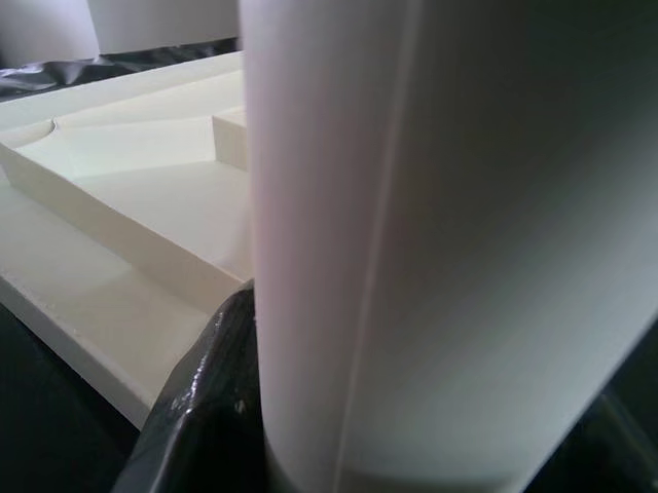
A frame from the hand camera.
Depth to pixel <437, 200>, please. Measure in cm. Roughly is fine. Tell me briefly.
In camera coordinates, pixel <437, 200> has a depth of 4 centimetres.
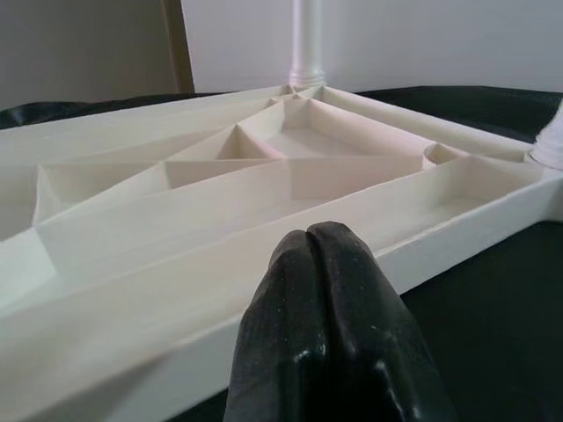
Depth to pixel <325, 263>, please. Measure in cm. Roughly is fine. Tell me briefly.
In camera coordinates, pixel <325, 263> has a depth of 7 centimetres.
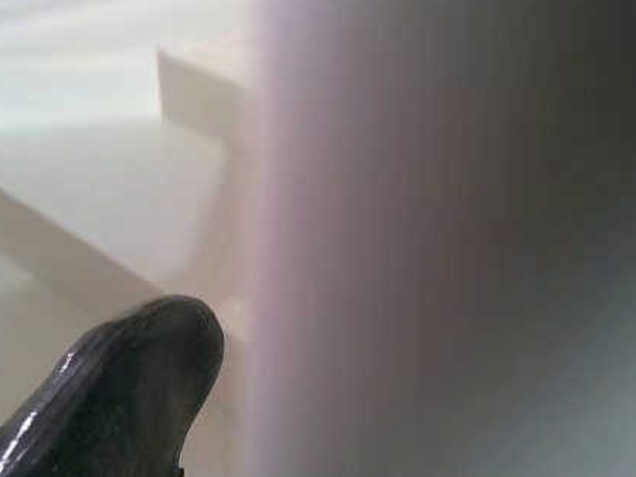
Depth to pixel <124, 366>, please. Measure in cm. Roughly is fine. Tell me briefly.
In camera coordinates, pixel <124, 366> has a depth of 7 centimetres.
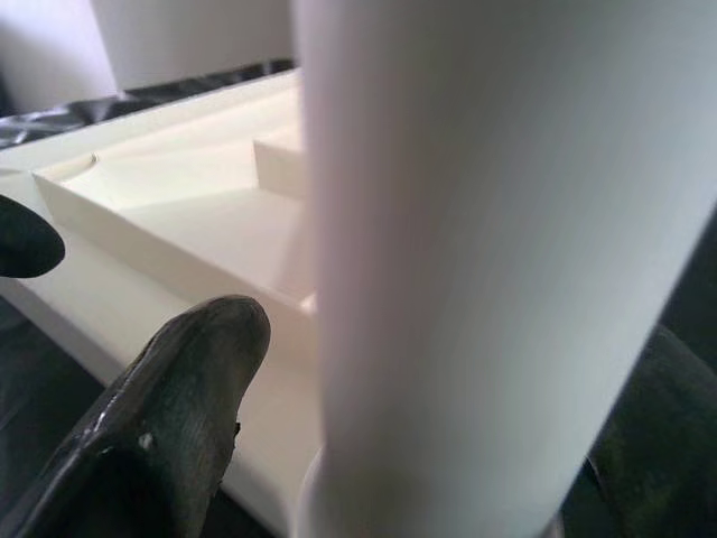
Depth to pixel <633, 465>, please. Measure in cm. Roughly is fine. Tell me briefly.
In camera coordinates, pixel <633, 465> has a depth of 6 centimetres.
